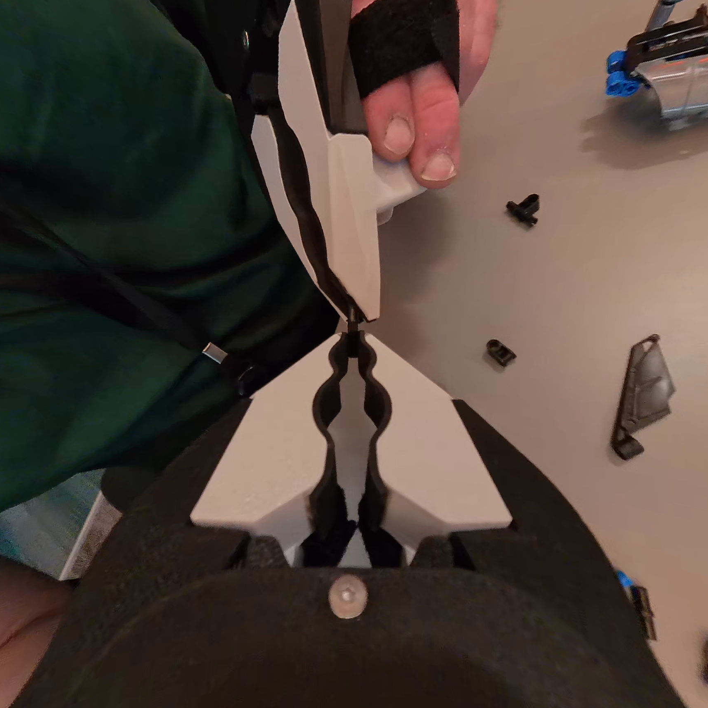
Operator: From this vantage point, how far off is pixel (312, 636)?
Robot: Approx. 0.044 m.
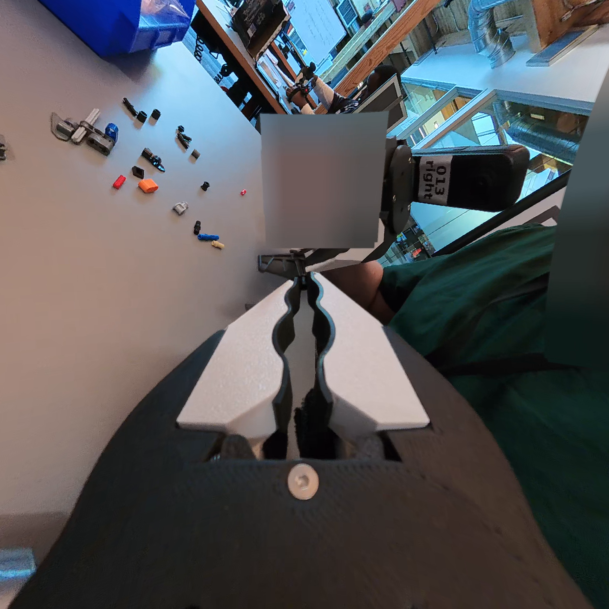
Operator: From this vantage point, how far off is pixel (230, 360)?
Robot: Approx. 0.081 m.
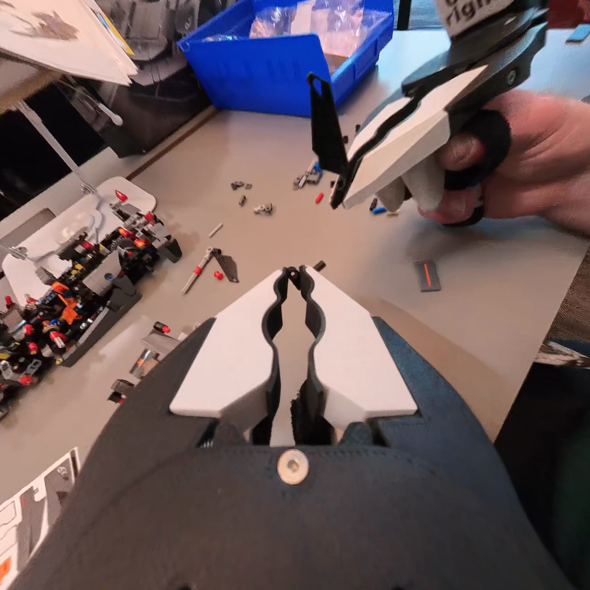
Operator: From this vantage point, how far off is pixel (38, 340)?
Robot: Approx. 0.257 m.
